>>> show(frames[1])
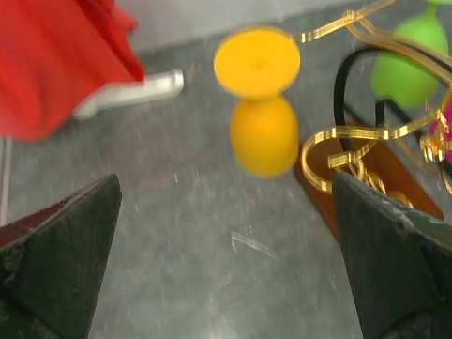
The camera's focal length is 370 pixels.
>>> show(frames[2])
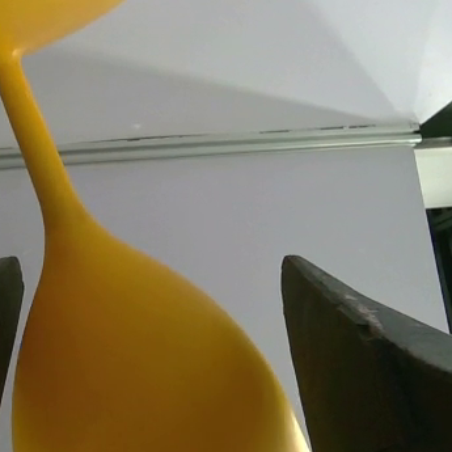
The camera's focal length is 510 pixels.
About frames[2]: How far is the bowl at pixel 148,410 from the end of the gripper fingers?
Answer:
Close to 49 mm.
